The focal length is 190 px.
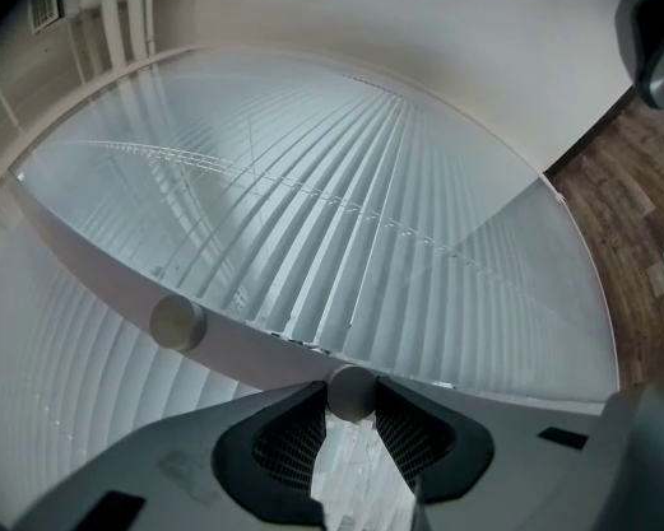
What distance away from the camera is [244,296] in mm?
134

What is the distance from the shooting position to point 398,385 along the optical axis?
0.080 m

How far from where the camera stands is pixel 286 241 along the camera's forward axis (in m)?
0.163

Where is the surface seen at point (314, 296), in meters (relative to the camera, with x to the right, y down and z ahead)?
(-0.014, 0.023, 0.142)

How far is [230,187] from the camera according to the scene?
0.604ft

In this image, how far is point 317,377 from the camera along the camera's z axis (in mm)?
99

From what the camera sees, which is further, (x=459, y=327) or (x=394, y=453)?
(x=459, y=327)

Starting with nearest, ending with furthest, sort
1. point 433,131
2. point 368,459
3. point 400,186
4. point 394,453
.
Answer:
point 394,453
point 368,459
point 400,186
point 433,131

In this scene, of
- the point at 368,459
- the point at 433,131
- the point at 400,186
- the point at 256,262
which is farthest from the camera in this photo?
the point at 433,131

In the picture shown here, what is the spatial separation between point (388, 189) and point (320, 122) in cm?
17.3

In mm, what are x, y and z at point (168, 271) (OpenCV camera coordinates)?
(-131, 2, 131)

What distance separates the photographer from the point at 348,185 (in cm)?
21.5

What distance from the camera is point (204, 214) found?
0.532ft

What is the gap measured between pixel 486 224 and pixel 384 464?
0.333 metres

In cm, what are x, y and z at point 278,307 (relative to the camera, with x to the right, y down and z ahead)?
(-3.8, 3.0, 13.3)

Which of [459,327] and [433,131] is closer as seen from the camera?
[459,327]

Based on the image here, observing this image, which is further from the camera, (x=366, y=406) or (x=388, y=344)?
(x=388, y=344)

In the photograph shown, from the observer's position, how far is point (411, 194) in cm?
23.6

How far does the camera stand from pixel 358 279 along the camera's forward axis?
157 millimetres

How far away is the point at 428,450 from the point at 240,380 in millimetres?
99

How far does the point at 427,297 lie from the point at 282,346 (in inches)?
5.23

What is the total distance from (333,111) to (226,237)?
325 mm

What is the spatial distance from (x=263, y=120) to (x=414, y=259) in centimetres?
30.3
